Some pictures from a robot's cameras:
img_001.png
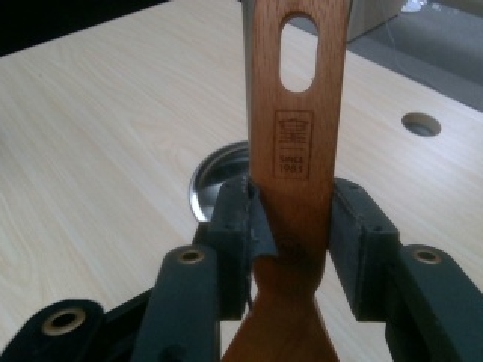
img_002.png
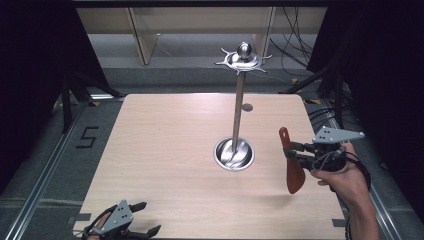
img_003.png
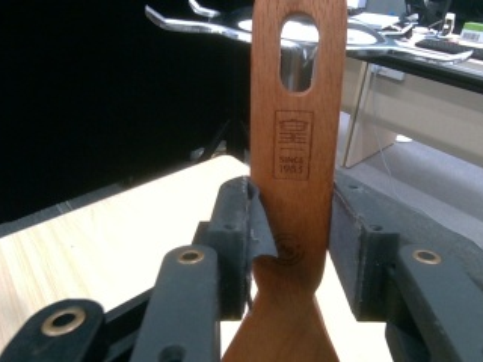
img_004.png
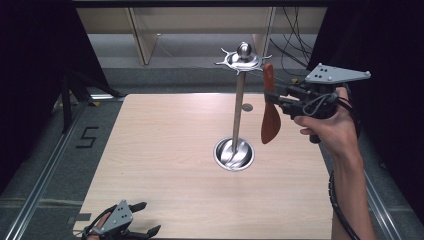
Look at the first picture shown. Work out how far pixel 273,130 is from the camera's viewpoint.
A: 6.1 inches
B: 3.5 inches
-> B
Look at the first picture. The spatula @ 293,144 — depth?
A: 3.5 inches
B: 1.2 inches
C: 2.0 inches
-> A
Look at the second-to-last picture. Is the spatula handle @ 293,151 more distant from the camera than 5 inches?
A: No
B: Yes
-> A
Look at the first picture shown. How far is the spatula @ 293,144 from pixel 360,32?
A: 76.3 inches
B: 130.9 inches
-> A
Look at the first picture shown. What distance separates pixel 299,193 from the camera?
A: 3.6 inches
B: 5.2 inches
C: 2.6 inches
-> A
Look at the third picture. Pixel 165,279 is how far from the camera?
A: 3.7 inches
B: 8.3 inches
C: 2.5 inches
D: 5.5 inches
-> C
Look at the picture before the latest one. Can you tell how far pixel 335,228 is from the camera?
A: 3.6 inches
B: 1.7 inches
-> A
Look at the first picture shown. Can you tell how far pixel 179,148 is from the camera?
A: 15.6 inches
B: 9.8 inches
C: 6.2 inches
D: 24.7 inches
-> A
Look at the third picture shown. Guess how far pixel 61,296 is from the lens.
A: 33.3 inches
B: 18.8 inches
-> B
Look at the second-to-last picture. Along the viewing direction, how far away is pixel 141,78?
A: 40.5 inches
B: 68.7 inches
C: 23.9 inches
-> A
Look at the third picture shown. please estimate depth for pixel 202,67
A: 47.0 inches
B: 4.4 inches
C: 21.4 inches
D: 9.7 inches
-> A
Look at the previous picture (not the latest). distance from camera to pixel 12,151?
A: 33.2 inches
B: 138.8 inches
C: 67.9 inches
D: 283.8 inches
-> A
